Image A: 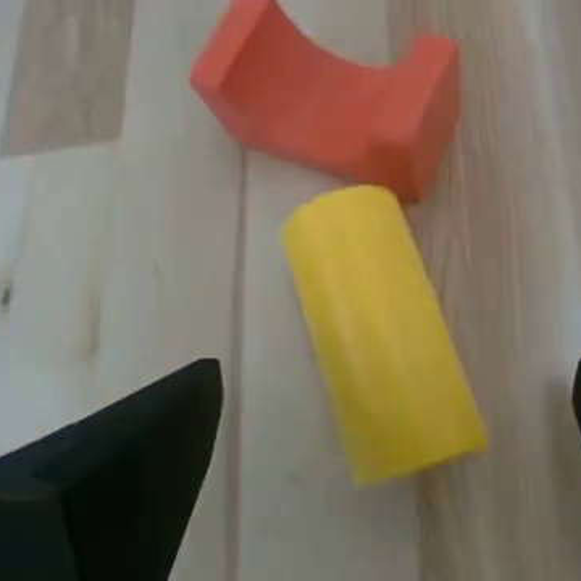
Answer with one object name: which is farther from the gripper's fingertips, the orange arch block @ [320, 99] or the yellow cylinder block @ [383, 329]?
orange arch block
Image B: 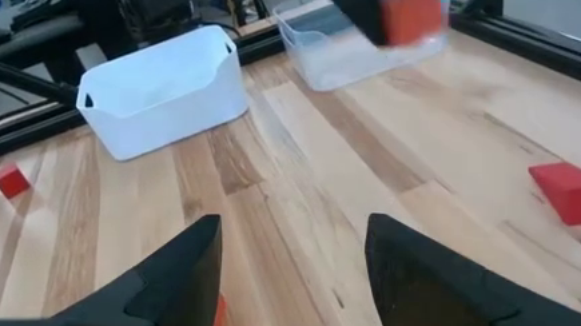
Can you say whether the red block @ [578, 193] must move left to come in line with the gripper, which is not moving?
yes
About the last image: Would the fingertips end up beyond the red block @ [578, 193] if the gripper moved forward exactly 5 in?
no
